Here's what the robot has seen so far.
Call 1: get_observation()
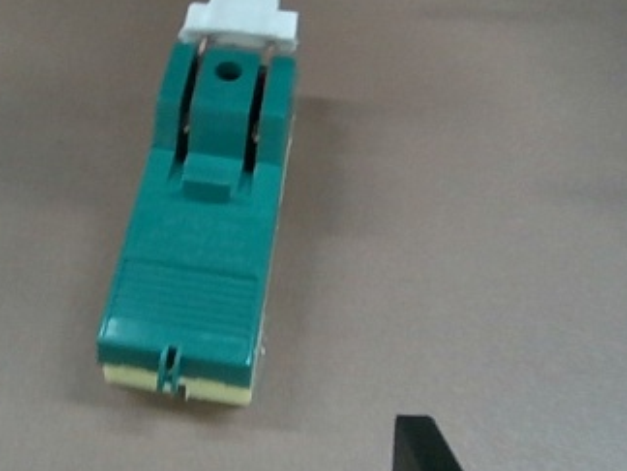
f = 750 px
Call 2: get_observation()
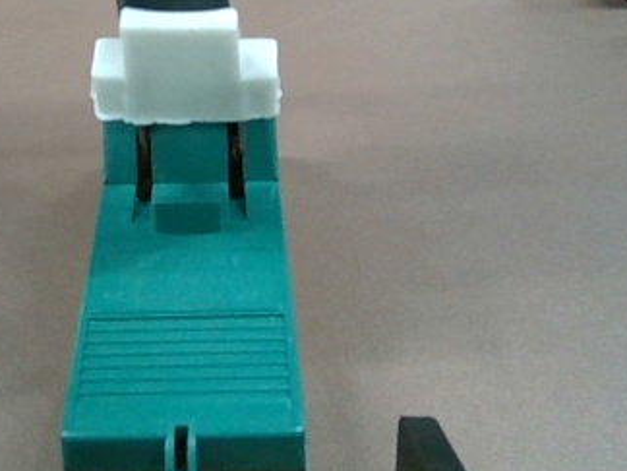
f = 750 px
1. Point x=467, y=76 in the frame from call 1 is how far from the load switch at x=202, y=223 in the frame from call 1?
approximately 146 millimeters
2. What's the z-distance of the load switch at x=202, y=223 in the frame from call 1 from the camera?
approximately 221 millimeters
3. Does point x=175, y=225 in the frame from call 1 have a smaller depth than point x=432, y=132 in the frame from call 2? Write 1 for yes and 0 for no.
1
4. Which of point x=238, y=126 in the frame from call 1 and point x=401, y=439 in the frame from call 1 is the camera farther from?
point x=238, y=126 in the frame from call 1
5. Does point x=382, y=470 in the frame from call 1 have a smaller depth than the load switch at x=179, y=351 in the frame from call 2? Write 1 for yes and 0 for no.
0
